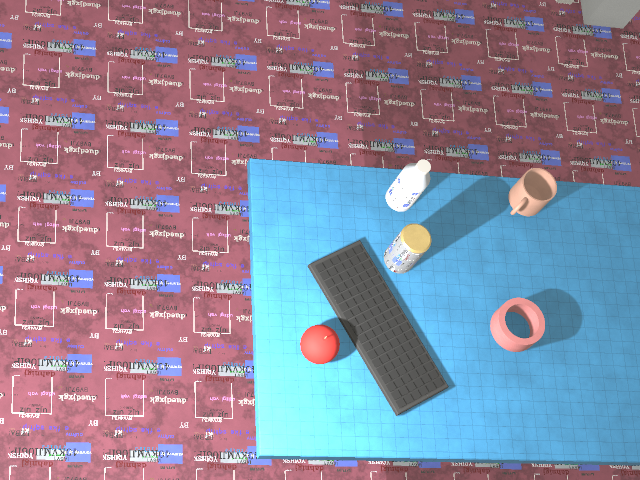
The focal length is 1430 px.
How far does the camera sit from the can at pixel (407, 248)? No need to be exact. It's 2.9 m away.
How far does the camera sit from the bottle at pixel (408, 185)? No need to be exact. It's 3.0 m away.
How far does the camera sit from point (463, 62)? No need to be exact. It's 4.3 m away.
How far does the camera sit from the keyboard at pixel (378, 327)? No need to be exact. It's 2.9 m away.
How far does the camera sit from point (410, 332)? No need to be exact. It's 2.9 m away.
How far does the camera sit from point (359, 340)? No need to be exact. It's 2.9 m away.
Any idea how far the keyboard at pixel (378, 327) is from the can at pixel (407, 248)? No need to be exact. Approximately 0.2 m.
